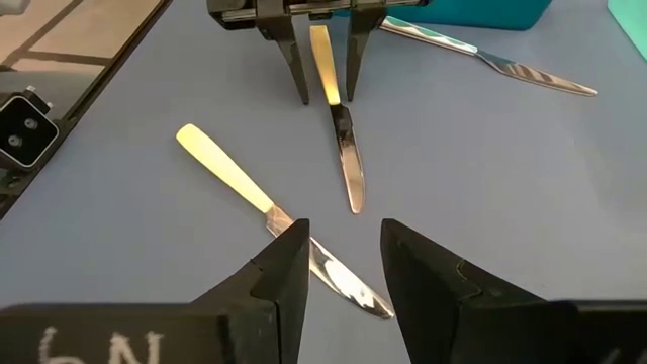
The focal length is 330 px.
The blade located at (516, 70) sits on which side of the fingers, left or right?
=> To center on the blade located at (516, 70), the arm must translate right.
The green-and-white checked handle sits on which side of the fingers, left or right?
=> To center on the green-and-white checked handle, the arm must translate right.
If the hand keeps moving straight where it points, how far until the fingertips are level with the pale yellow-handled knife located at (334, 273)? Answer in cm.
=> The approach depth from the fingertips to the pale yellow-handled knife located at (334, 273) is about 8.3 cm.
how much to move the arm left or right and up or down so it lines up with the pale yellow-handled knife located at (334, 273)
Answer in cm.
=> To center the pale yellow-handled knife located at (334, 273) on the tool axis, the gripper moves 0.2 cm left and 7.5 cm down.
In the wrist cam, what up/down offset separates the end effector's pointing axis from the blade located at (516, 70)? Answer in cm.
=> In the gripper frame, the blade located at (516, 70)'s up/down displacement from the approach line is 4.5 cm up.
